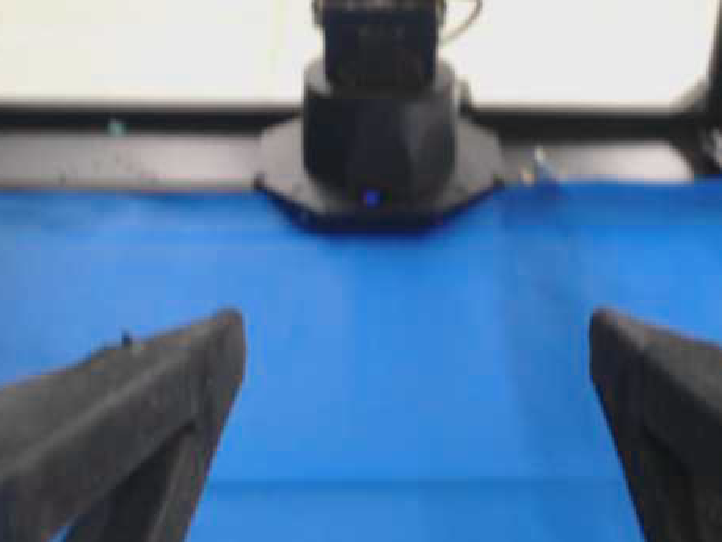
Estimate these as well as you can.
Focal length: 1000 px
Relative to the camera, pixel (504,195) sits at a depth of 0.78 meters.
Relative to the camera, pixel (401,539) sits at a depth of 0.50 meters.
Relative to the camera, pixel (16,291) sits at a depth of 0.69 meters.
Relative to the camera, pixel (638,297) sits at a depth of 0.67 meters.
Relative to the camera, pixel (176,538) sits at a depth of 0.14 meters.
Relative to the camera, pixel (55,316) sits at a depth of 0.66 meters.
